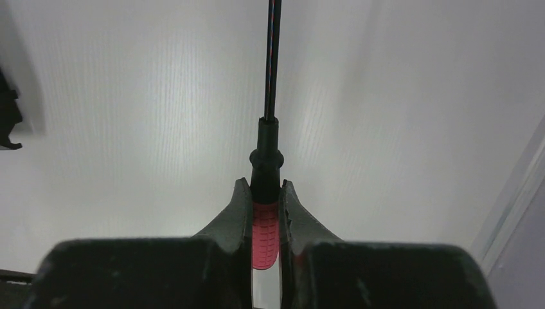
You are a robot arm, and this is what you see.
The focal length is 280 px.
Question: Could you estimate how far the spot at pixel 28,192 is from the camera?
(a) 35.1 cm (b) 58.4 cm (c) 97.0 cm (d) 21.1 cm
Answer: a

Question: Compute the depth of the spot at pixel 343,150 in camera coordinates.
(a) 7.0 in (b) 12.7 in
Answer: b

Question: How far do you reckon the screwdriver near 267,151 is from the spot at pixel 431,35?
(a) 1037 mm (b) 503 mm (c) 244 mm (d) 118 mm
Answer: c

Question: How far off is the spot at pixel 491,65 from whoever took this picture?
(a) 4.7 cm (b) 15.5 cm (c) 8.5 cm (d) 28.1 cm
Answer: d

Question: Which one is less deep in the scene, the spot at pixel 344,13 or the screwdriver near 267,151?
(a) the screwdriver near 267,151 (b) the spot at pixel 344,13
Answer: a

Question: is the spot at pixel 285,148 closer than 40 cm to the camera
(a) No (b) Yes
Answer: b

